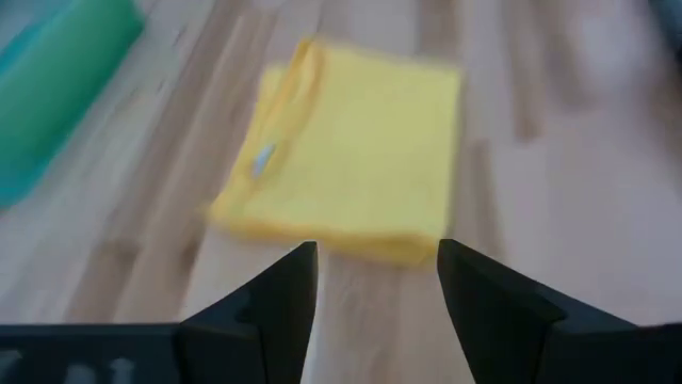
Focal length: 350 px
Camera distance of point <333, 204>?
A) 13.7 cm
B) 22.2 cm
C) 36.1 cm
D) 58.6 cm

B) 22.2 cm

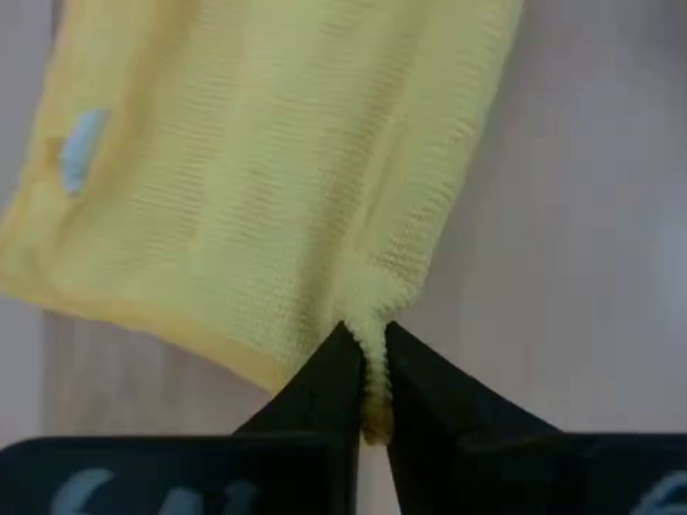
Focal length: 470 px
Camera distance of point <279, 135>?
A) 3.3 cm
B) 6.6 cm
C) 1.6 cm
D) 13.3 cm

D) 13.3 cm

